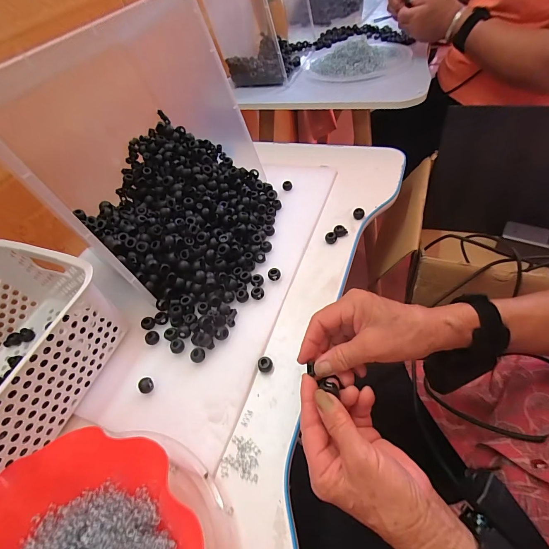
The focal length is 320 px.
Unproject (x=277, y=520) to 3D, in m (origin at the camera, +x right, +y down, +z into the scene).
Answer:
(0.003, 0.222, 0.287)

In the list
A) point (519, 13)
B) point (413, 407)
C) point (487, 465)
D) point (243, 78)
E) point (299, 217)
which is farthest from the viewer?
point (243, 78)

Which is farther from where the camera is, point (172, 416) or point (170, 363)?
point (170, 363)

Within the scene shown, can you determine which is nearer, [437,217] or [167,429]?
[167,429]

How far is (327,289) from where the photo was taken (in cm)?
43.8

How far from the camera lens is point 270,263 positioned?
0.47m

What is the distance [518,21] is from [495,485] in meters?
0.77

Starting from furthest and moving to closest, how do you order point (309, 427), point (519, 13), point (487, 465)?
point (519, 13) → point (487, 465) → point (309, 427)

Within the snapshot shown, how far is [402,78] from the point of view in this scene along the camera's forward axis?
0.68 meters

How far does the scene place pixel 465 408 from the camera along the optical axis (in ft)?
1.24

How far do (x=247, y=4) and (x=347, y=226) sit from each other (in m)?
0.76

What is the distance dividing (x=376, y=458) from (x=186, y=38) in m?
0.56

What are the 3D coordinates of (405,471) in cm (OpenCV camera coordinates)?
(10.3, 15.4, 24.8)

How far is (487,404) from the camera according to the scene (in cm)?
37.6

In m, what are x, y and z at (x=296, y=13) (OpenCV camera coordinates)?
(0.071, -0.837, 1.020)

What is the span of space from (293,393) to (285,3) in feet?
3.71

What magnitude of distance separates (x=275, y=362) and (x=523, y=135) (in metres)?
0.62

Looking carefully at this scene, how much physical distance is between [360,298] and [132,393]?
0.28 metres

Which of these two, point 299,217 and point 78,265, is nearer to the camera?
point 78,265

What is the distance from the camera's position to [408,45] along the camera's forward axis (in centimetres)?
76.6

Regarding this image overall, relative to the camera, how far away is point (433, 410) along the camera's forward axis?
15.86 inches

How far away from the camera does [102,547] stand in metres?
0.26

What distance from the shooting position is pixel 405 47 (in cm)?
74.4
